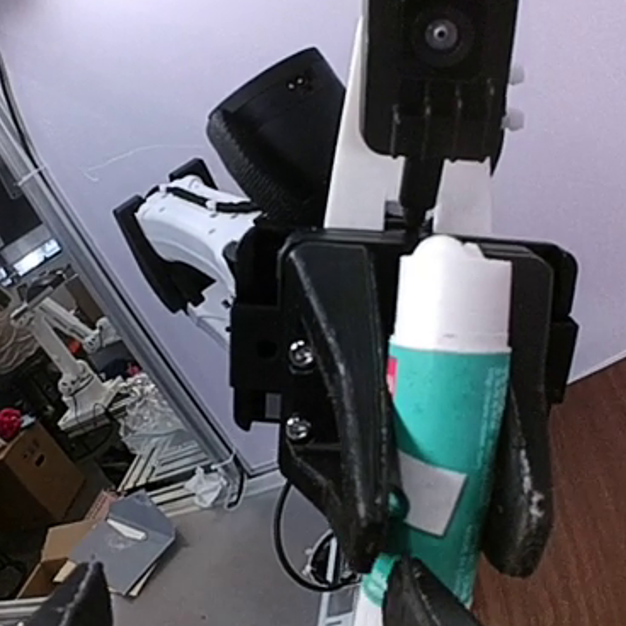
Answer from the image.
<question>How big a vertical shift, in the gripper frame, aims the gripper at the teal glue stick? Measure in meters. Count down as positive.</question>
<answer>-0.04</answer>
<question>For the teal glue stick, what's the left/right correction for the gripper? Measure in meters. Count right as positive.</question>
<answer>0.03</answer>
